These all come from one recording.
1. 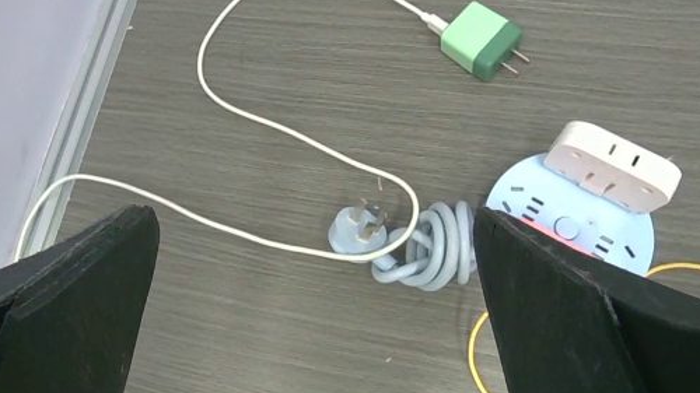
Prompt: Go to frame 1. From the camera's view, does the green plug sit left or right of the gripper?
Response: right

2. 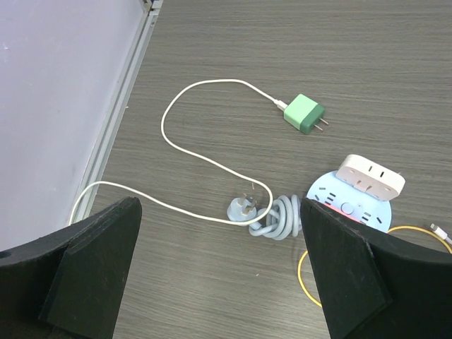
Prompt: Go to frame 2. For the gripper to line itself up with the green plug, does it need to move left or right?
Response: right

